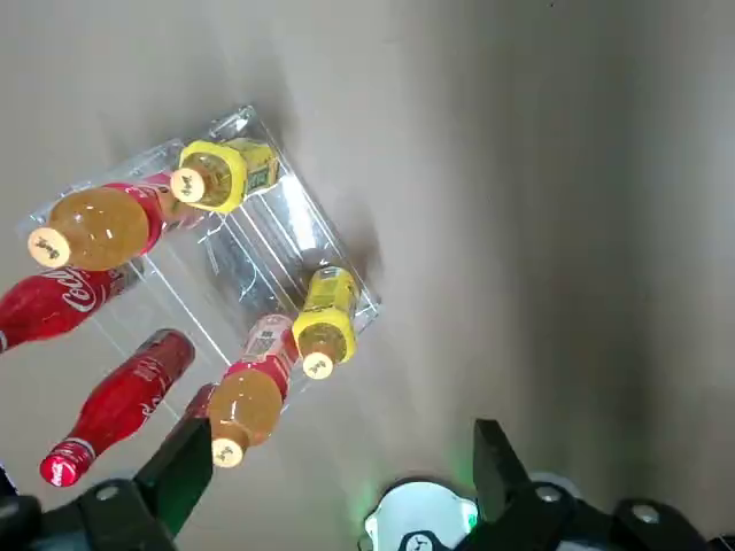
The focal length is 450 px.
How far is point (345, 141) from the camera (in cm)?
55.8
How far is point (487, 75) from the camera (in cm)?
52.9
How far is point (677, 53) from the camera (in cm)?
51.7
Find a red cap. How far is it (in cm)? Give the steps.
Position in the image: (70, 458)
Opposite edges: (53, 448), (80, 475)
Size in pixels = sqrt((80 - 53)^2 + (475 - 448)^2) = 38 px
True size: about 2.7 cm
Depth = focal length * true size / size in pixels = 450 * 2.7 / 38 = 32.0 cm
